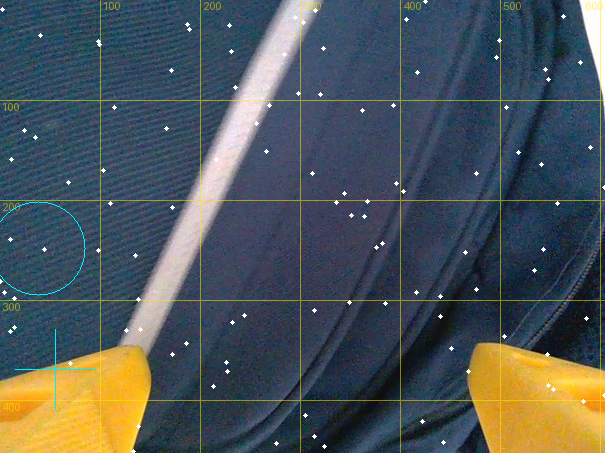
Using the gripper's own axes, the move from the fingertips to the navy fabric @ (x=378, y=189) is 2.4 cm to the right, 2.9 cm up and 4.9 cm forward.
